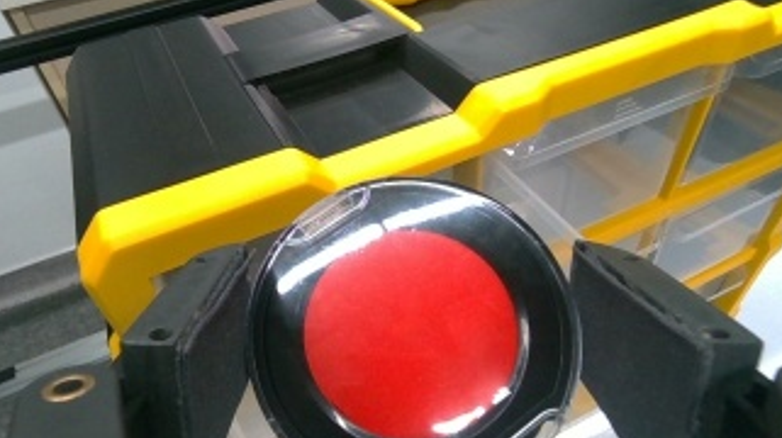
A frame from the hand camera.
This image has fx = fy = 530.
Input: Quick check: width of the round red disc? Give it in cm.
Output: Around 3.1 cm
